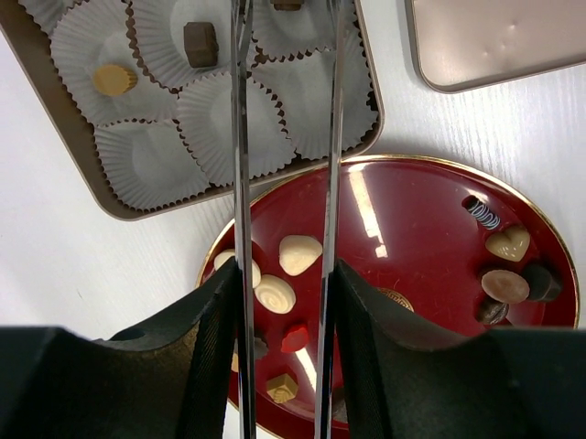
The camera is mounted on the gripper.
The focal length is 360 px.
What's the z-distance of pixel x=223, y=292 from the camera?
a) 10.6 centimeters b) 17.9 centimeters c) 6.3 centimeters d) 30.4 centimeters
a
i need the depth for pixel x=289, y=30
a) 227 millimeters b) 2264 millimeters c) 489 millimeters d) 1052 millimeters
a
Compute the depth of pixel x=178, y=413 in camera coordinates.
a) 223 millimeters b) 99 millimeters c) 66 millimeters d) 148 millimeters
c
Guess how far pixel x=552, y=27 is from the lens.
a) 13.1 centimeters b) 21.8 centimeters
b
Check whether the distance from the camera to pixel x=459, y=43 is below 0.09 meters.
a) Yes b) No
b
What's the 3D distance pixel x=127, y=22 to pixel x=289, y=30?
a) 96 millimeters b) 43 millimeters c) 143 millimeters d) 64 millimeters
a
